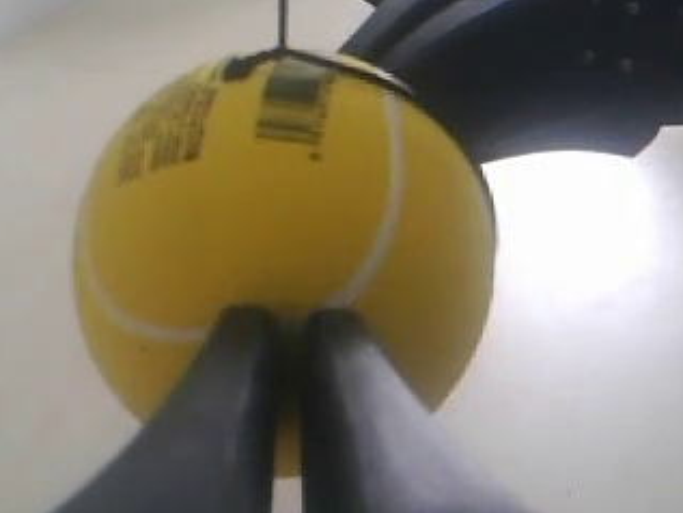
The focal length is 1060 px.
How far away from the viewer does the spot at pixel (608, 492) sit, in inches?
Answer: Around 16.9 in.
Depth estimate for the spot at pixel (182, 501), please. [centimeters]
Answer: Around 7.7 cm.
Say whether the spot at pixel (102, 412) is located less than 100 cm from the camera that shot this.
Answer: Yep.
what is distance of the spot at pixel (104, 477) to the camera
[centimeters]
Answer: Around 8.1 cm.
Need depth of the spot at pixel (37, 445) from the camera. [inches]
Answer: Around 18.5 in.
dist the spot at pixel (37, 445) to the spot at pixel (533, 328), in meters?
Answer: Around 0.237 m.
